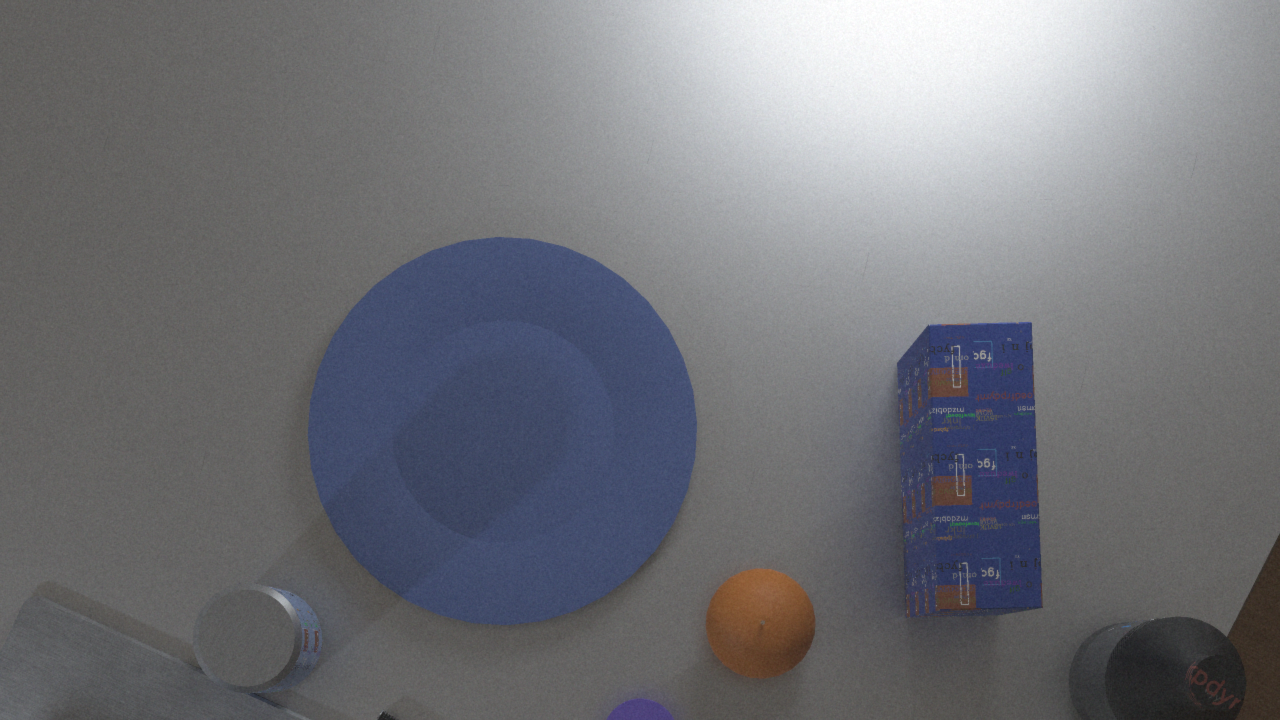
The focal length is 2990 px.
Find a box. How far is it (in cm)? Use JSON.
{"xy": [969, 471], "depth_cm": 171.2}
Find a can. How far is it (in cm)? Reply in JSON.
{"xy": [256, 639], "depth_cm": 179.2}
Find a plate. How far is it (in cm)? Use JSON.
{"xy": [502, 431], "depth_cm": 192.4}
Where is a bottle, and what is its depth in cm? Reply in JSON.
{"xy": [1157, 672], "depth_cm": 168.7}
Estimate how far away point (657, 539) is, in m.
1.905
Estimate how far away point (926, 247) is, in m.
1.940
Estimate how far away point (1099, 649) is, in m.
1.819
